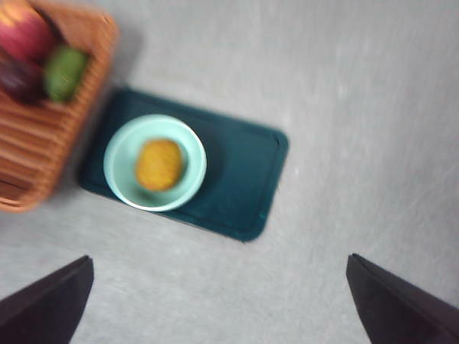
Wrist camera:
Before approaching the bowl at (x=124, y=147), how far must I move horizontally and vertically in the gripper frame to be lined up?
Left by 122 millimeters; down by 45 millimeters.
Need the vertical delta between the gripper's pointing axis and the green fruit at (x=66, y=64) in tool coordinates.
Up by 51 millimeters.
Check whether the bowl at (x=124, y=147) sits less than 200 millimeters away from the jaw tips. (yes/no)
No.
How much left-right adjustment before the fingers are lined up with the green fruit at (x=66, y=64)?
Left by 206 millimeters.
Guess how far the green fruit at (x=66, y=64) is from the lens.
Approximately 465 millimeters.
